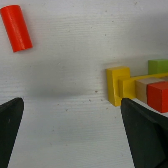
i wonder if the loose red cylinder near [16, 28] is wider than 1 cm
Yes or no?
yes
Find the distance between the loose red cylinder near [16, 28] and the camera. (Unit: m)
Maybe 0.187 m.
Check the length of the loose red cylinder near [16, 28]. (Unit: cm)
Roughly 5.1 cm at its longest.
